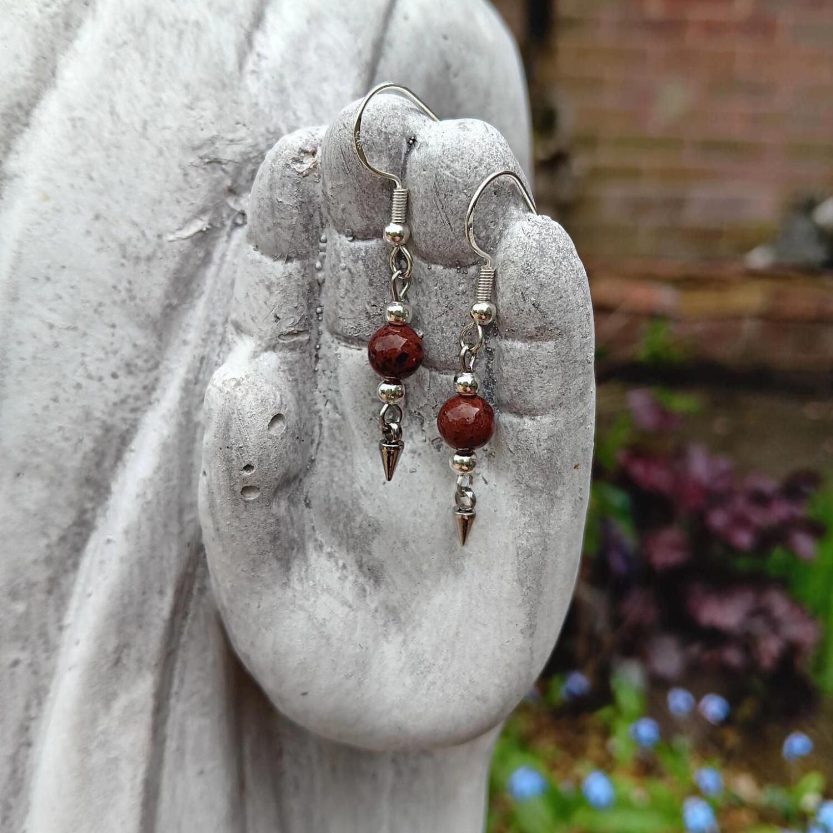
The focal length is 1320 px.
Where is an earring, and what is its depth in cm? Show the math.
Location: (396, 333)
Edges: (390, 83), (390, 476)
Size in the image = 476 - 83 = 393 px
Physical size ≈ 5.6 cm
Depth = focal length × physical size / size in the image = 1320 × 5.6 / 393 = 18.8 cm
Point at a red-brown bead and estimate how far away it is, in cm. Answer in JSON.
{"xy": [466, 421], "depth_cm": 18.6}
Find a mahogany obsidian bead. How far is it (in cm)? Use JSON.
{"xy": [395, 351], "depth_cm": 18.7}
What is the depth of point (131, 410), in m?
0.204
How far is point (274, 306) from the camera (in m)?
0.196
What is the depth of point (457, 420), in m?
0.186
